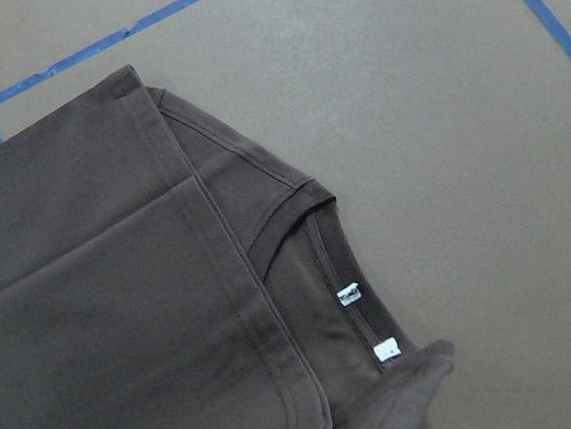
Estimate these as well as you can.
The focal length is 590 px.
Find the distance between the point at <557, 108> and the point at <355, 270>. (in cm) -> 16.8 cm
Need depth of the point at <355, 270> from the camera. (in cm) -> 36.7 cm
What's the depth of the point at <178, 18> in this frame, in cm? -> 46.4 cm
